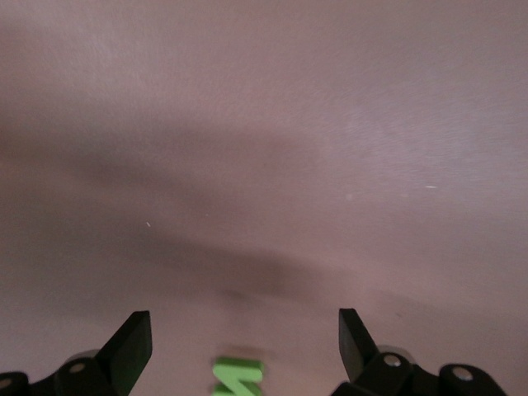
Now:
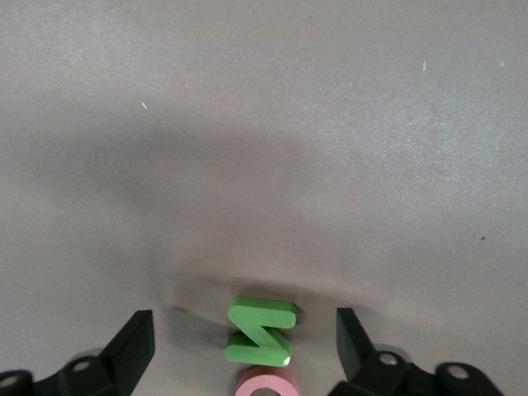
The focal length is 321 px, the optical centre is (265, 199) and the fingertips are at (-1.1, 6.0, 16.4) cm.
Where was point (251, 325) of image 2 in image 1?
[230, 378]
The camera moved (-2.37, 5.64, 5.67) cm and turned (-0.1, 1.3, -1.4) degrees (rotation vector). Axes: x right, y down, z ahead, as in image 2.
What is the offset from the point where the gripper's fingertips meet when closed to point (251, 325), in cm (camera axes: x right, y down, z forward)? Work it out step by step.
In image 1: (230, 378)
Lens distortion: small
Corrected for the turn = (230, 378) rotated by (0.1, -1.3, 1.4) degrees = (218, 377)
Shift in y = 377 − 325 = 52 px
Pixels from centre = 377 − 199 = 178 px
Depth = (focal length × move down − pixels from centre × move ahead) / shift = (321 × 5.64 − 178 × 5.67) / 52 = (1810.44 − 1009.26) / 52 = 801.18 / 52 = 15.4 cm
Right of the camera = (x − centre x) × depth / focal length = (251 − 265) × 15.4 / 321 = -0.7 cm
Down from the camera = (y − centre y) × depth / focal length = (325 − 199) × 15.4 / 321 = 6.0 cm
Offset = (right, down, depth) − fingertips = (-0.7, 6.0, 15.4) − (-1.1, 6.0, 16.4) = (0.4, 0.0, -1.0) cm
Would closing now pinch that exact spot? yes
